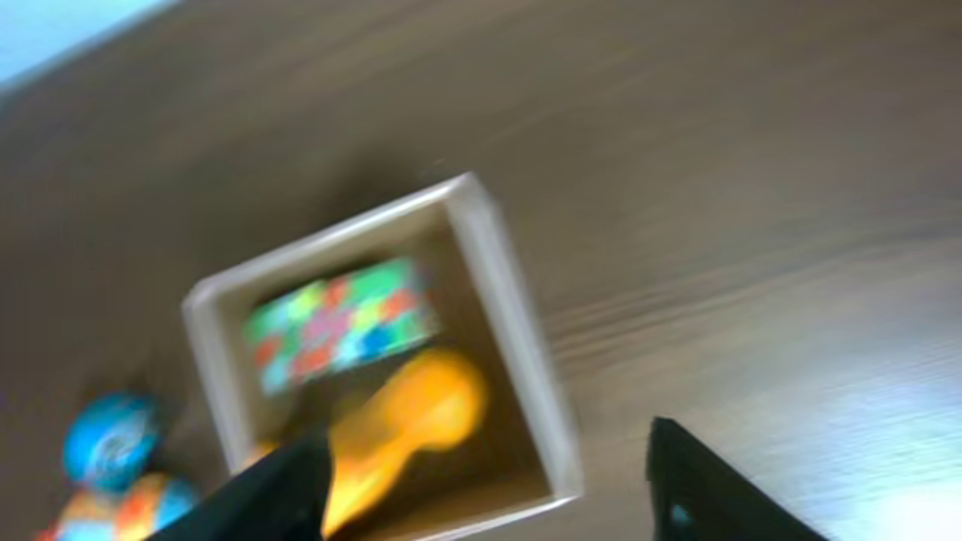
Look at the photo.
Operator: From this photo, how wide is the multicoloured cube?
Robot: 61 mm
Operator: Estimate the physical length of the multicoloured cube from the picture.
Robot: 126 mm
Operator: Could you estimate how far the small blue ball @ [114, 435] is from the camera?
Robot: 374 mm
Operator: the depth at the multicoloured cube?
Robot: 332 mm
